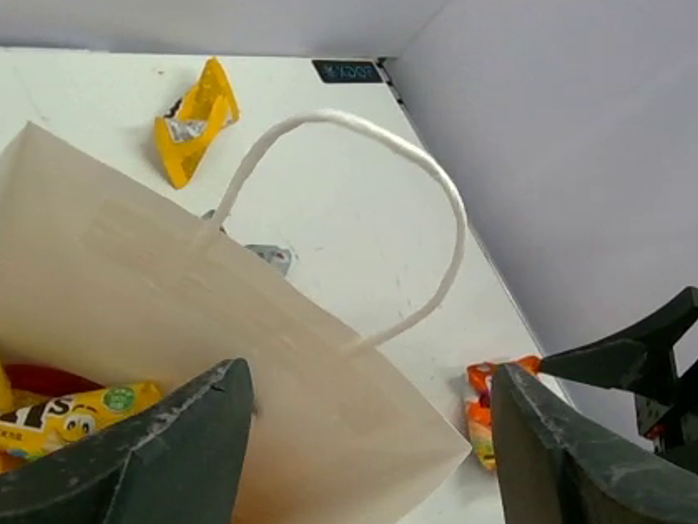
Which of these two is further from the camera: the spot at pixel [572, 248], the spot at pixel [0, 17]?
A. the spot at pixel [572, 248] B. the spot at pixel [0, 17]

A. the spot at pixel [572, 248]

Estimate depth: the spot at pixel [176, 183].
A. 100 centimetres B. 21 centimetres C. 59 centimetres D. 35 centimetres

C. 59 centimetres

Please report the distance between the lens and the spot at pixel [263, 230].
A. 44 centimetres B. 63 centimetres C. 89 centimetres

B. 63 centimetres

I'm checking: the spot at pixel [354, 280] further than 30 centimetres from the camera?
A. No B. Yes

B. Yes

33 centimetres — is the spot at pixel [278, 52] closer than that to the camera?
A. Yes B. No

B. No

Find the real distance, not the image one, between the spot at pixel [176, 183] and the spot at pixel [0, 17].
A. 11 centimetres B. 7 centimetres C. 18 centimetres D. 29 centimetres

C. 18 centimetres

